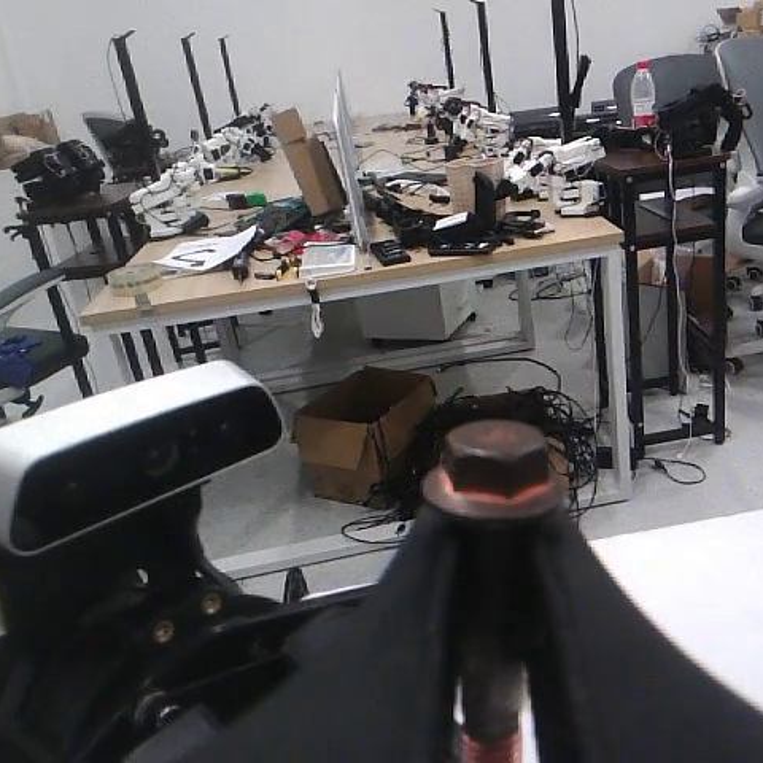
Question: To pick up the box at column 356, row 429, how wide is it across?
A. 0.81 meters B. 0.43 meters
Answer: B.

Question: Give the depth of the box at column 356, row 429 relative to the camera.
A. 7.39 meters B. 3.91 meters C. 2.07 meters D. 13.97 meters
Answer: C.

